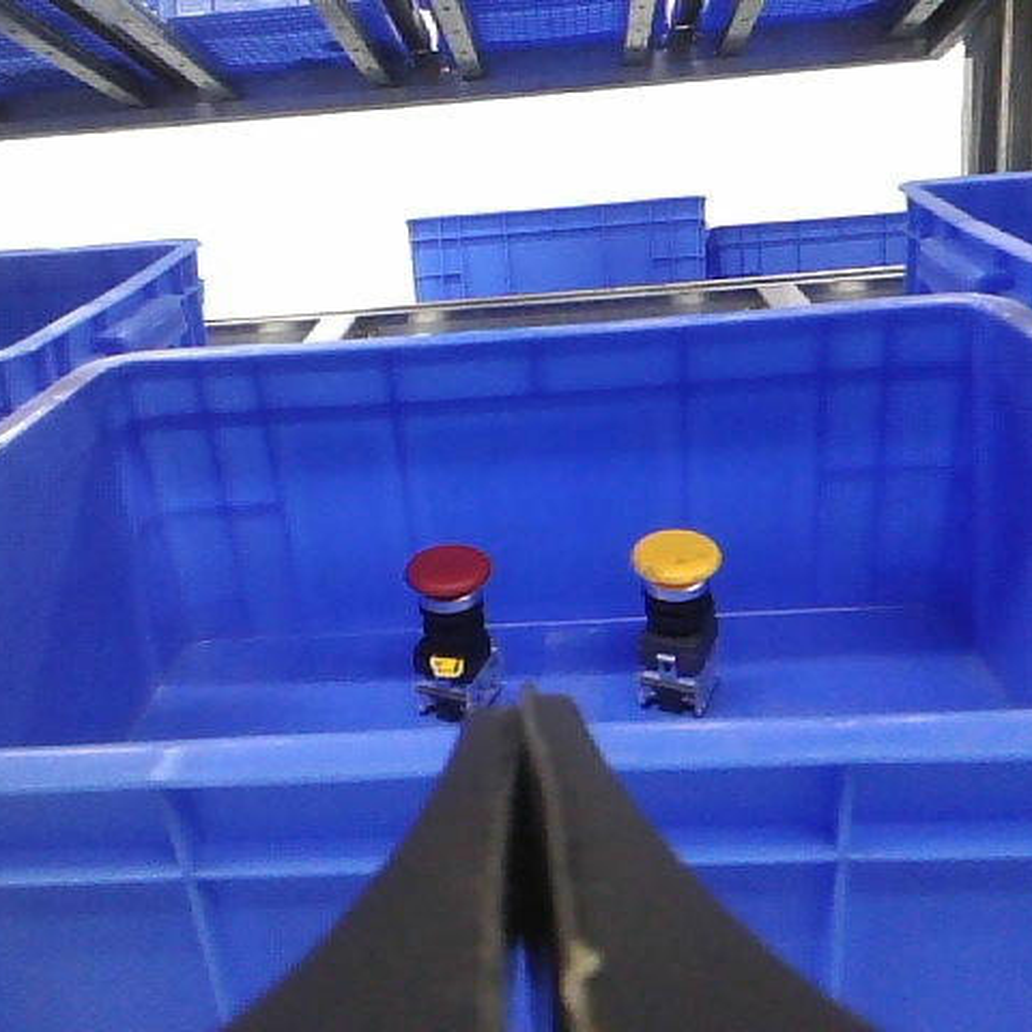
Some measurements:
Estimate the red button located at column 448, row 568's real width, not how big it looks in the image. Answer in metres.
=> That'd be about 0.038 metres.
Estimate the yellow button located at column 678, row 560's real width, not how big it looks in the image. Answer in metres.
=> That'd be about 0.037 metres.
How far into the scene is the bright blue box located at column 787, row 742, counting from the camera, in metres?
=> The bright blue box located at column 787, row 742 sits about 0.207 metres away.
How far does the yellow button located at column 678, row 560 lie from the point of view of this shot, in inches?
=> That's 18.0 inches.
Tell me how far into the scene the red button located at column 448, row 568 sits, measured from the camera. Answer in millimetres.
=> 473 millimetres from the camera.
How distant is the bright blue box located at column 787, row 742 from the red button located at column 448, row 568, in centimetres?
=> The distance is about 27.8 centimetres.
